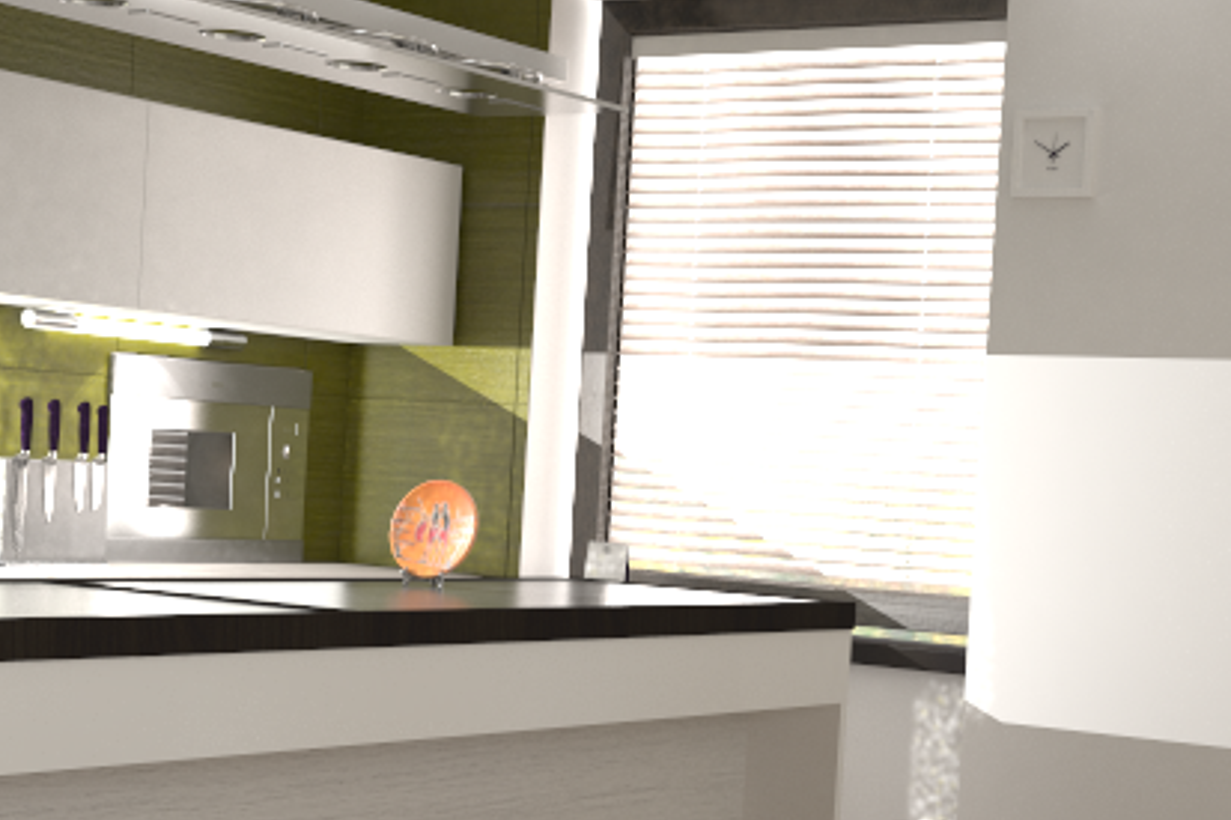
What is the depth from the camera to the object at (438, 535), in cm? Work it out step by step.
Edge pixels: (433, 479), (433, 580)
True size across the line of sight ≈ 18.2 cm
Apparent size = 580 - 479 = 101 px
Focal length ≈ 2640 px
Depth = focal length · true size / apparent size = 2640 · 18.2 / 101 = 475.7 cm
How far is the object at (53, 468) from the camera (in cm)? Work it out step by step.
Edge pixels: (56, 400), (48, 523)
True size across the line of sight ≈ 25.9 cm
Apparent size = √((56 - 48)² + (523 - 400)²) = 123 px
Depth = focal length · true size / apparent size = 2640 · 25.9 / 123 = 555.9 cm
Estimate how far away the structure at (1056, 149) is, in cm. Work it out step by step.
Edge pixels: (1055, 104), (1055, 197)
True size across the line of sight ≈ 19.1 cm
Apparent size = 197 - 104 = 93 px
Depth = focal length · true size / apparent size = 2640 · 19.1 / 93 = 542.2 cm
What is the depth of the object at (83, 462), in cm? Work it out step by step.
Edge pixels: (85, 401), (81, 509)
True size across the line of sight ≈ 23.1 cm
Apparent size = √((85 - 81)² + (509 - 401)²) = 108 px
Depth = focal length · true size / apparent size = 2640 · 23.1 / 108 = 564.7 cm
